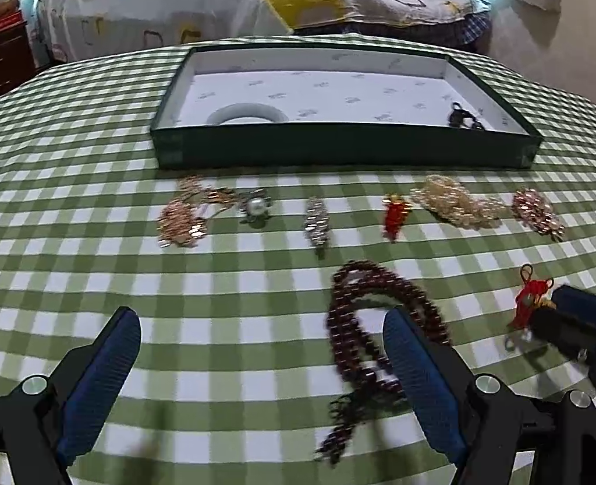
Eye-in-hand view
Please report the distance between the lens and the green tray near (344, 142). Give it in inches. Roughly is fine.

10 in

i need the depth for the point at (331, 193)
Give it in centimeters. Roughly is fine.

24 cm

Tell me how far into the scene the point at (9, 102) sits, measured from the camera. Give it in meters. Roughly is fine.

0.36 m

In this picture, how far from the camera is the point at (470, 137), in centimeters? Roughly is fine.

25 cm

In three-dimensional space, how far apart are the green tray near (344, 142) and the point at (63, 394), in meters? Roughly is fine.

0.23 m

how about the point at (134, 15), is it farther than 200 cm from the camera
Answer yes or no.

no

